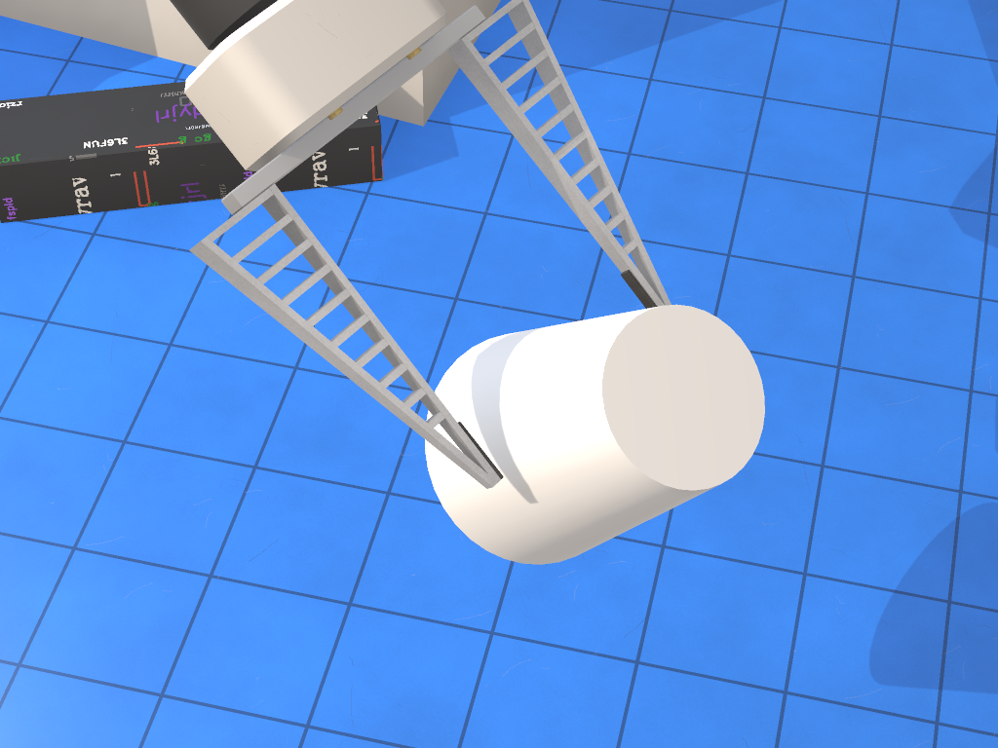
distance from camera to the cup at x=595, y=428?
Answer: I'd say 58.4 centimetres.
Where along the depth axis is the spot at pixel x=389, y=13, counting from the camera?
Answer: About 60.2 centimetres.
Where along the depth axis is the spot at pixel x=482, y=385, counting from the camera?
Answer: Roughly 64.1 centimetres from the viewpoint.
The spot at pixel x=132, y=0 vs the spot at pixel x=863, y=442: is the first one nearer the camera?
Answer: Nope
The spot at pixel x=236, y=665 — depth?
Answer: I'd estimate 79.5 centimetres.
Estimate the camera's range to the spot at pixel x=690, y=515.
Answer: About 84.9 centimetres.
